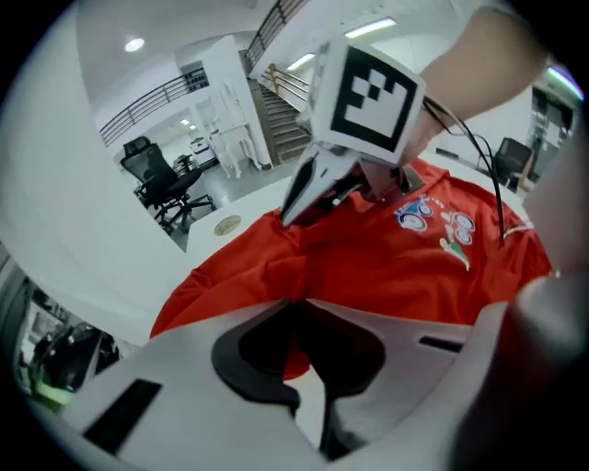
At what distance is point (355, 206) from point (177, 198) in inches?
67.93

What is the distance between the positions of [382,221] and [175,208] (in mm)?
2575

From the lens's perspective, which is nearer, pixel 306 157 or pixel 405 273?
pixel 405 273

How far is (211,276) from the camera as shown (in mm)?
157

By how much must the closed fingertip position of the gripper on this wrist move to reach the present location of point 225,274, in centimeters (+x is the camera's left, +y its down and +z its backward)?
(9.1, -0.1, -4.8)

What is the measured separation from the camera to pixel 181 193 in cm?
111.6

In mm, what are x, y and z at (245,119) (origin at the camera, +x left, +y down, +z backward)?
(700, -1701, -1674)

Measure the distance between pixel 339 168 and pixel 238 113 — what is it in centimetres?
257.6

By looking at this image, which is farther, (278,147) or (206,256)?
(278,147)

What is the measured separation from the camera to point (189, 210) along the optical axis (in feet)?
4.453

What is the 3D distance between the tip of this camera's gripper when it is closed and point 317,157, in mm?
132

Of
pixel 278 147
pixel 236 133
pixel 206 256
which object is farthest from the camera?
pixel 278 147

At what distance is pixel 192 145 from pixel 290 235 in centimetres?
523.0

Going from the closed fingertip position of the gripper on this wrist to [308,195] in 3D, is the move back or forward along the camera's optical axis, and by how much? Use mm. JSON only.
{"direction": "forward", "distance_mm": 29}

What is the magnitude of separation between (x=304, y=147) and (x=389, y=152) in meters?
2.610

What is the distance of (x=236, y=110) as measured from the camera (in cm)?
169.5

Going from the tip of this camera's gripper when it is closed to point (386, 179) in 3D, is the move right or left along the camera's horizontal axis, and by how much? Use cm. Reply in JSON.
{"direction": "right", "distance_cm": 8.4}

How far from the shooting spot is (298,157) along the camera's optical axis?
2.144 meters

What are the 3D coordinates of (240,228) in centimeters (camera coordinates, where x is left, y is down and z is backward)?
(9.1, -0.7, -23.6)

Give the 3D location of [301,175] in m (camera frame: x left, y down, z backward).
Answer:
(-0.012, -0.073, -0.169)

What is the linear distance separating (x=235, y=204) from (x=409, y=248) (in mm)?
331

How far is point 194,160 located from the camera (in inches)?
150.49

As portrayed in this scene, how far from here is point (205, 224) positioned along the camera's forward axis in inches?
10.92

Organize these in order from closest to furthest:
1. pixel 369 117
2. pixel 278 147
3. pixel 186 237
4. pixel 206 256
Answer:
pixel 369 117, pixel 206 256, pixel 186 237, pixel 278 147

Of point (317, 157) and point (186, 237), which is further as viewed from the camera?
point (186, 237)

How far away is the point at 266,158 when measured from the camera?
1928 millimetres

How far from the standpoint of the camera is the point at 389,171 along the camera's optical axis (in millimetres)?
113
